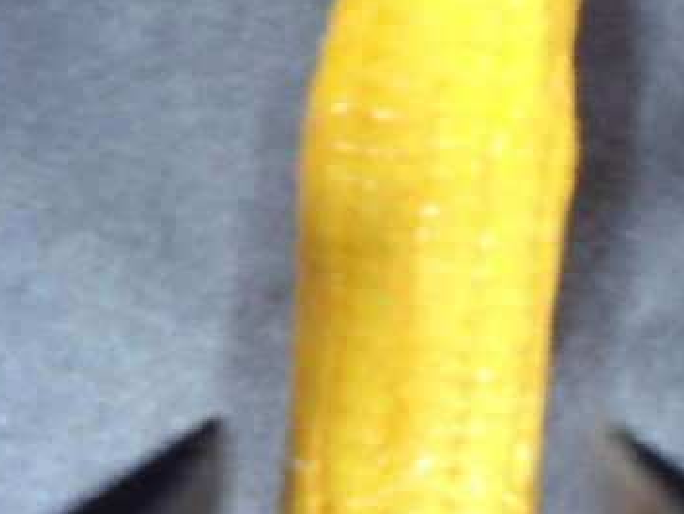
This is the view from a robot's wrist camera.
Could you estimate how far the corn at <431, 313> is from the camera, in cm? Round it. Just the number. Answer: 12
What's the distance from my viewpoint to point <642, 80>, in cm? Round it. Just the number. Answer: 14
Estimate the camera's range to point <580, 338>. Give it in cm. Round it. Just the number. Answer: 15
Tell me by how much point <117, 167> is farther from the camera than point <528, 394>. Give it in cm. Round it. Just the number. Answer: 4
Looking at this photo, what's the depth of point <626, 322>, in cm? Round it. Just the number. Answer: 15
